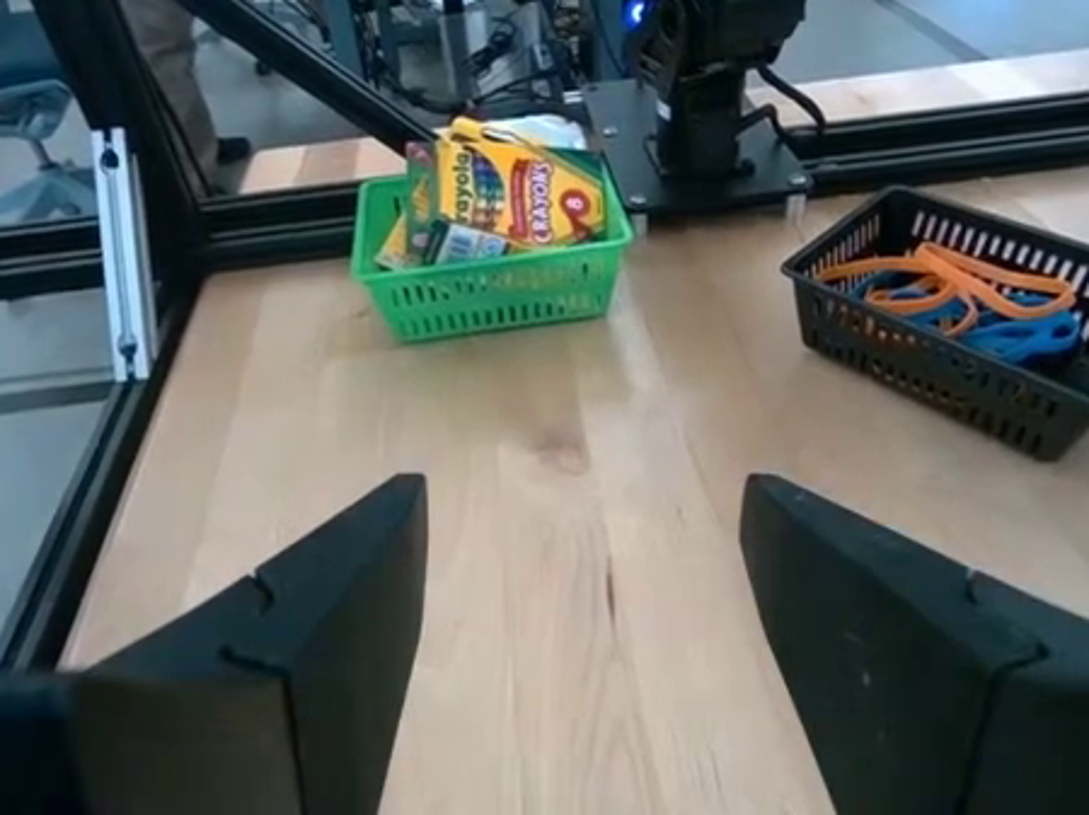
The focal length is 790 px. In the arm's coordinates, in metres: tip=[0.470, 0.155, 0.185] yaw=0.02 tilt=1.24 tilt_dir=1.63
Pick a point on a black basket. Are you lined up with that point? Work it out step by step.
Black basket: pixel (1022, 405)
Where the gripper would land if lowered vertically: below the picture
Offset right in the picture: about 0.189 m
Offset up in the picture: about 0.180 m
Picture right, in the arm's axes = (cos(yaw), sin(yaw)) = (cos(0.02), sin(0.02)) = (1.000, 0.020)
Picture up, in the arm's axes = (-sin(yaw), cos(yaw)) = (-0.020, 1.000)
Move = offset right * picture right + offset up * picture up = 0.189 * (1.000, 0.020) + 0.180 * (-0.020, 1.000) = (0.185, 0.184) m
Goal = tip + move = (0.470, 0.155) + (0.185, 0.184) = (0.655, 0.339) m
Distance to move = sqrt(0.185^2 + 0.184^2) = 0.261 m
Lined up (within 0.02 m)? 0.261 >= 0.02, so no
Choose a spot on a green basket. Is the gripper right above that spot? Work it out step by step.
Green basket: pixel (543, 286)
Where the gripper would land if lowered vertically: below the picture
Offset right in the picture: about -0.017 m
Offset up in the picture: about 0.297 m
Picture right, in the arm's axes = (cos(yaw), sin(yaw)) = (cos(0.02), sin(0.02)) = (1.000, 0.020)
Picture up, in the arm's axes = (-sin(yaw), cos(yaw)) = (-0.020, 1.000)
Move = offset right * picture right + offset up * picture up = -0.017 * (1.000, 0.020) + 0.297 * (-0.020, 1.000) = (-0.023, 0.297) m
Goal = tip + move = (0.470, 0.155) + (-0.023, 0.297) = (0.447, 0.452) m
Distance to move = sqrt((-0.023)^2 + 0.297^2) = 0.298 m
Lined up (within 0.02 m)? 0.298 >= 0.02, so no
